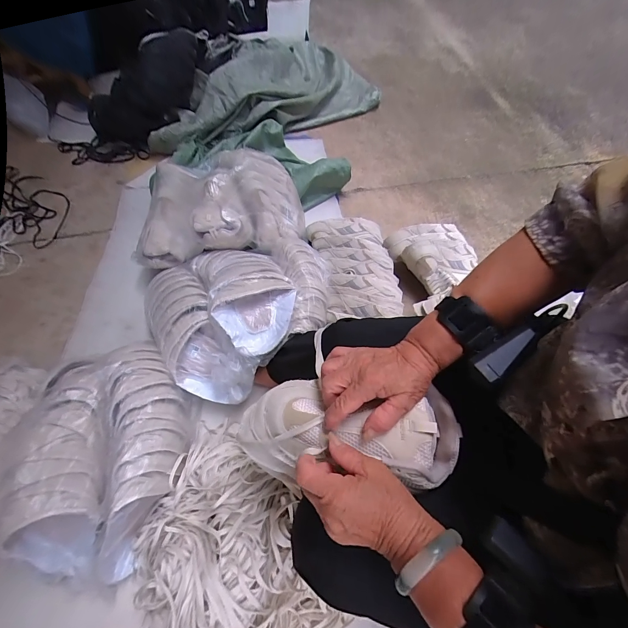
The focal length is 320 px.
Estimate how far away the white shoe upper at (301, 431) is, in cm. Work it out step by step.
Opposite edges: (237, 431), (462, 436)
Actual size ≈ 26.2 cm
Size in pixels = √((462 − 237)² + (436 − 431)²) = 225 px
Distance from the camera = focal length × actual size / size in pixels = 320 × 26.2 / 225 = 37.3 cm
